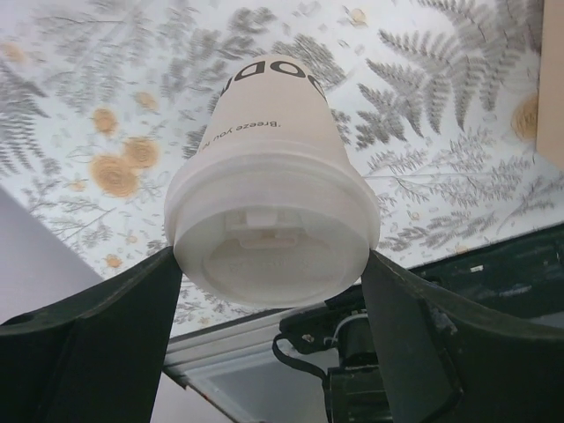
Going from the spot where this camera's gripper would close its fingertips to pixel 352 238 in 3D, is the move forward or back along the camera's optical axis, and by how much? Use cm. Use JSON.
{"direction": "back", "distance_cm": 2.8}

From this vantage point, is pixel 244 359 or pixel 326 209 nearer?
pixel 326 209

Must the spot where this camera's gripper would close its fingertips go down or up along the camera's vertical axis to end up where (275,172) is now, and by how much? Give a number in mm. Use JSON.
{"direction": "up", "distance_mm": 32}

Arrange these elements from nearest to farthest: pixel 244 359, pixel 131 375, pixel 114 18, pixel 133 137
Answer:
pixel 131 375 → pixel 114 18 → pixel 133 137 → pixel 244 359

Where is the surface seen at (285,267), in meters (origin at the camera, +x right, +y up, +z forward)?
(0.004, -0.021, 0.139)

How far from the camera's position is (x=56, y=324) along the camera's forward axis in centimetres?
6.7

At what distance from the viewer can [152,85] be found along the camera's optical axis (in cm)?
27.5

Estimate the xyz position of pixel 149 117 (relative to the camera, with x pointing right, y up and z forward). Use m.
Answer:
(-0.106, 0.082, 0.291)

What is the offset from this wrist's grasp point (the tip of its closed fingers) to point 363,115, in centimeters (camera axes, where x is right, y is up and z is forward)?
(7.1, 9.7, 12.4)

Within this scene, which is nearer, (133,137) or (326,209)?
(326,209)

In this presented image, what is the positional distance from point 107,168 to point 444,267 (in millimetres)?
352

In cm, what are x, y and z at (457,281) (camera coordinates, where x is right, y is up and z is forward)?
(19.7, -7.2, 37.0)

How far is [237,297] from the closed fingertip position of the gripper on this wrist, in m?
0.025

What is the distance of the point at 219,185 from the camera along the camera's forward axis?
115mm

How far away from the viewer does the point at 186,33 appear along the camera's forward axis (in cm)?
25.1

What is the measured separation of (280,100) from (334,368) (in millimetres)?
269

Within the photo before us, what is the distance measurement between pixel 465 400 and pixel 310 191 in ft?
0.223

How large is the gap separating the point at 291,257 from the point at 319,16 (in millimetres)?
185

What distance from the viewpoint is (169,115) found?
288 millimetres

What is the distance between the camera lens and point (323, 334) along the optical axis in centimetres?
43.2

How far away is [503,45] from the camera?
0.235m

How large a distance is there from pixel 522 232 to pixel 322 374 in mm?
243

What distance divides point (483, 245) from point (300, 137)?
0.294m

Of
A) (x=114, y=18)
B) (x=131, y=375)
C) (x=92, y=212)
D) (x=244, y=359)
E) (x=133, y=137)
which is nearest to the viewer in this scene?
(x=131, y=375)

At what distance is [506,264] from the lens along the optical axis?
13.77 inches

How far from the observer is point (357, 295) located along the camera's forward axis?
1.287 ft

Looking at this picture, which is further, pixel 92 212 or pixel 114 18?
pixel 92 212
